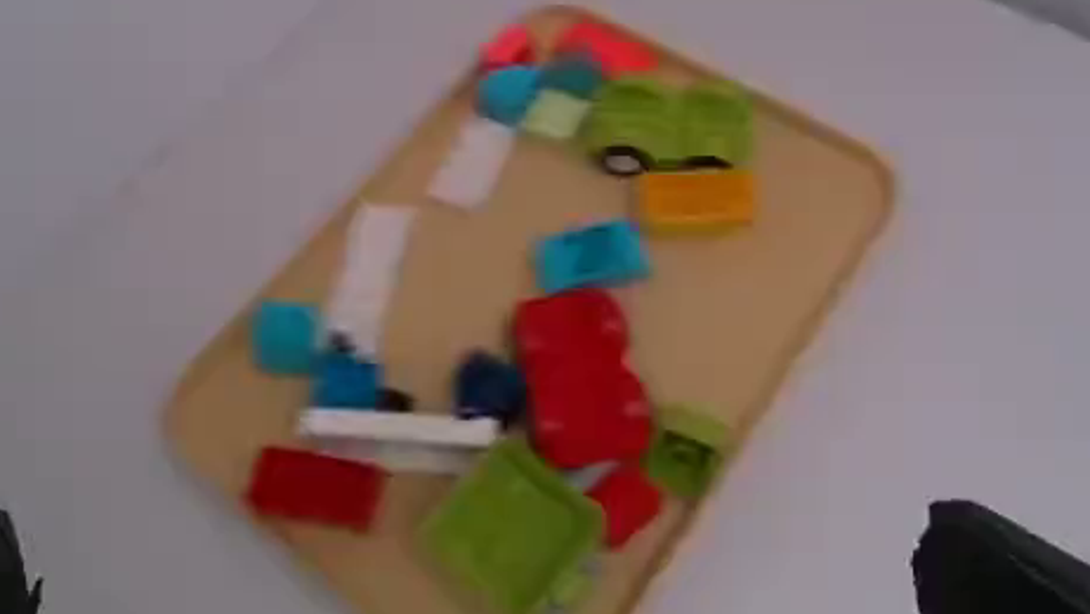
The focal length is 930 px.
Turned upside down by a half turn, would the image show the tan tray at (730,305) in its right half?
no
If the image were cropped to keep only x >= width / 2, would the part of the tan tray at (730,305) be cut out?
no
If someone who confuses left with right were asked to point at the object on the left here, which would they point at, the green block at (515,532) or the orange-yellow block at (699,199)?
the orange-yellow block
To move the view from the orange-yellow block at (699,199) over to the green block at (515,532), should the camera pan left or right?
left
